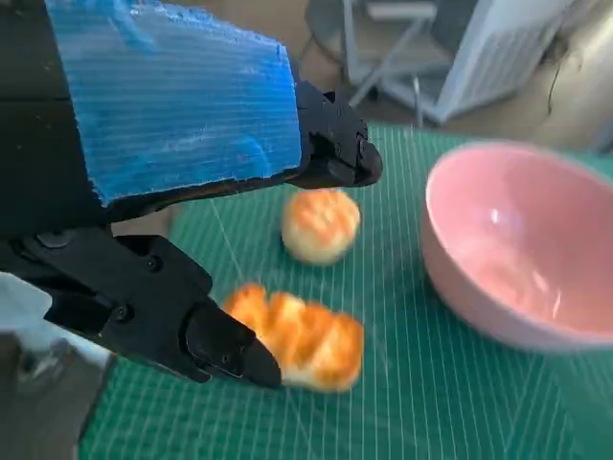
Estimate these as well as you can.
Input: distance camera the longer ridged bread loaf at 299,335
In cm, please. Digits only.
Output: 26.7
Input: Depth-wise, which is further back, the surface at 166,221 or the surface at 36,420?
Output: surface at 166,221
Input: How far away does the pink bowl at 522,250 sit from the point where this was shot? In cm, please. Digits only.
Output: 37.5
Input: What is the distance between the round bread roll at 319,223 and the longer ridged bread loaf at 299,335, measured point to point? In cm, please. Digits only.
Output: 10.6
Input: What's the camera depth reading for the round bread roll at 319,223? In cm, please. Digits only.
Output: 33.2
